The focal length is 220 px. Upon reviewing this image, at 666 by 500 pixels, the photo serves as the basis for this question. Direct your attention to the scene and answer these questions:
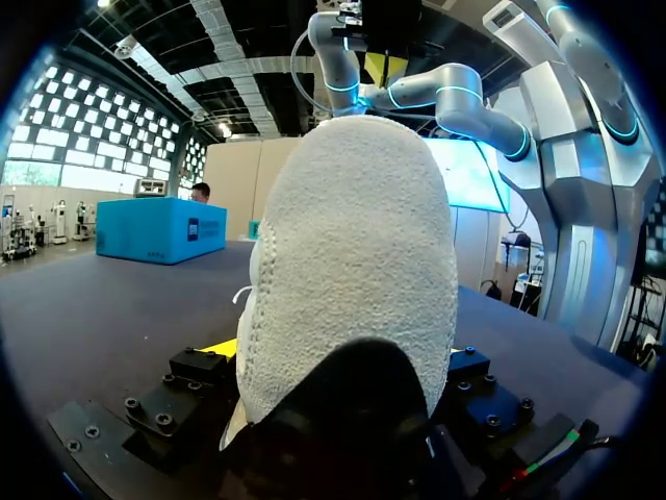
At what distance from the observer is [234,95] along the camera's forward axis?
418.3cm

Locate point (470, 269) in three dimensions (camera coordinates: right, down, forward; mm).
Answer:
(1728, 176, 2335)

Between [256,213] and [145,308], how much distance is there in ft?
7.565

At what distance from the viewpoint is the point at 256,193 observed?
230.1cm

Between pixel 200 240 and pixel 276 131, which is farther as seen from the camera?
pixel 276 131

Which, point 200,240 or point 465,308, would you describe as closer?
point 465,308

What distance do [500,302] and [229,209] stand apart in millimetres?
2575

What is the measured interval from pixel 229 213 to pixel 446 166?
234.7cm

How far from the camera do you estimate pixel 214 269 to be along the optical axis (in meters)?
0.398

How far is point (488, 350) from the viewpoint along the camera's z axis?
0.523 feet

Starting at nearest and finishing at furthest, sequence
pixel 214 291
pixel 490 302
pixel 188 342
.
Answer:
pixel 188 342 → pixel 214 291 → pixel 490 302

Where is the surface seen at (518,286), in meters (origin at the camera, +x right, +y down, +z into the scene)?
(2.029, 0.346, 1.724)

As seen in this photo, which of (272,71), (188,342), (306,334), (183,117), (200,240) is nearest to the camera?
(306,334)

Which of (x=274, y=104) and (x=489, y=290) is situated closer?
(x=489, y=290)

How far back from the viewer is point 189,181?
15.959 feet

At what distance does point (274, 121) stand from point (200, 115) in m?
2.243

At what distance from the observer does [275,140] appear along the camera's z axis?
2.214 m

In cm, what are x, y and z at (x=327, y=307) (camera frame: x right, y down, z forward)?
(-0.1, 1.2, 4.9)

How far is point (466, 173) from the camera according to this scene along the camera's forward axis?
5.241ft

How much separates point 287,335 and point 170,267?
1.422 feet

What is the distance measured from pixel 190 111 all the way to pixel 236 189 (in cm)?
486.9

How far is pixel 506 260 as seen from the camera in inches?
88.26

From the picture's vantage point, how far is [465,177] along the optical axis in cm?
160.9
